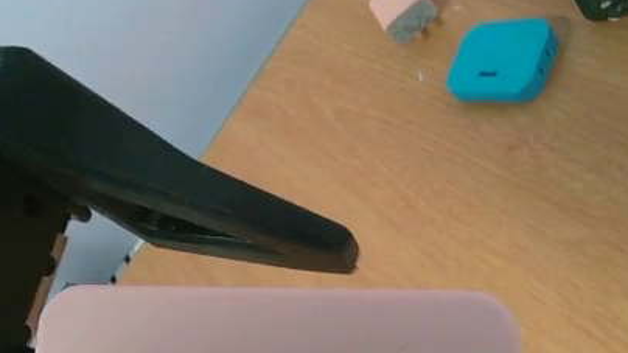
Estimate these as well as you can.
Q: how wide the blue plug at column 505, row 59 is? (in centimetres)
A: I'd say 6.5 cm.
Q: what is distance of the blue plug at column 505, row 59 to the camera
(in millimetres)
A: 398 mm or so.
